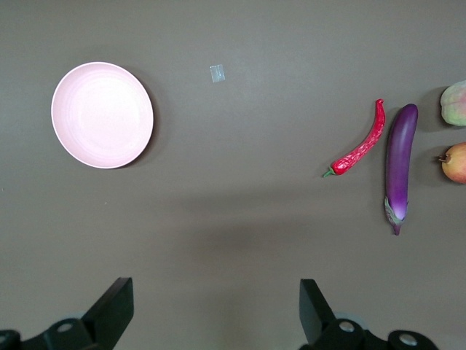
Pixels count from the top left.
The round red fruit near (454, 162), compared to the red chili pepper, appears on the right side in the image.
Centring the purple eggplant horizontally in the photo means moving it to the left.
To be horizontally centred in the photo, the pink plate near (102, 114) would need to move right.
